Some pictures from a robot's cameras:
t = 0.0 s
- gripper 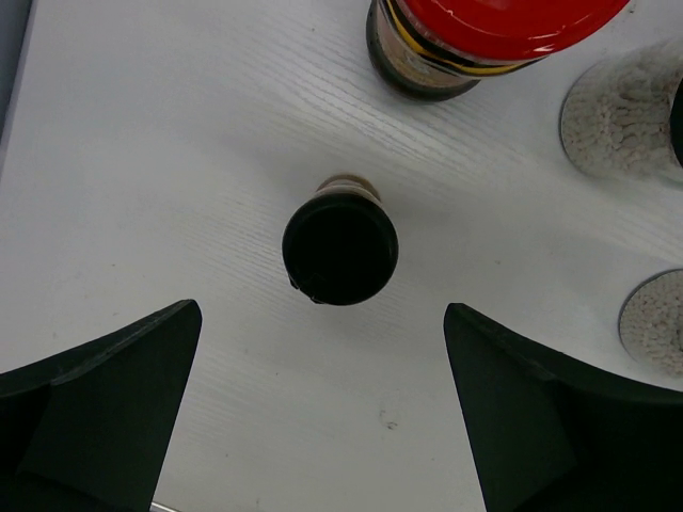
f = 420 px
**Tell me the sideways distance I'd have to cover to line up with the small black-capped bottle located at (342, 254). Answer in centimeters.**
0.7cm to the right, approximately.

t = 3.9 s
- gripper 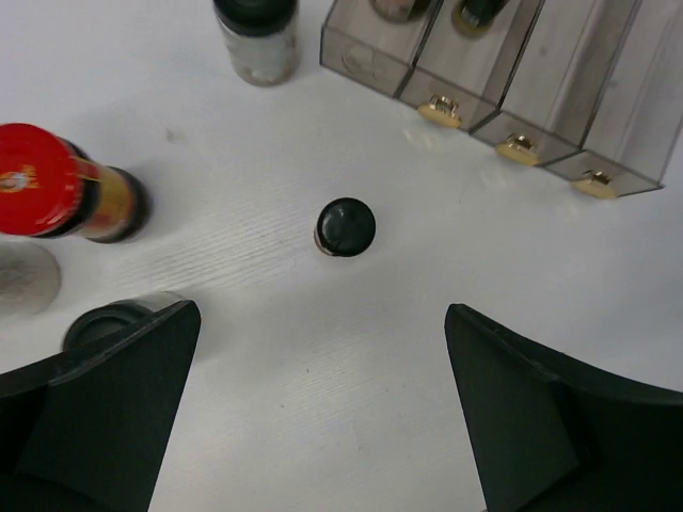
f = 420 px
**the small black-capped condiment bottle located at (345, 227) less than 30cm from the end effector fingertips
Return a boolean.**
true

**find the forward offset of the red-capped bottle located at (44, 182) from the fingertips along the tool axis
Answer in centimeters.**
Roughly 10.5cm.

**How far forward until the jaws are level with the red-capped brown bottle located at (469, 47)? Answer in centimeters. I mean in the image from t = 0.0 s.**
The red-capped brown bottle located at (469, 47) is 2.1cm ahead.

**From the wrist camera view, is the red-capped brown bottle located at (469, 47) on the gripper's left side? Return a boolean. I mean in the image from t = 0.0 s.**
false

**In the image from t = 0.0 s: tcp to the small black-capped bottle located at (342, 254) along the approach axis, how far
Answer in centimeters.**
Approx. 1.0cm.

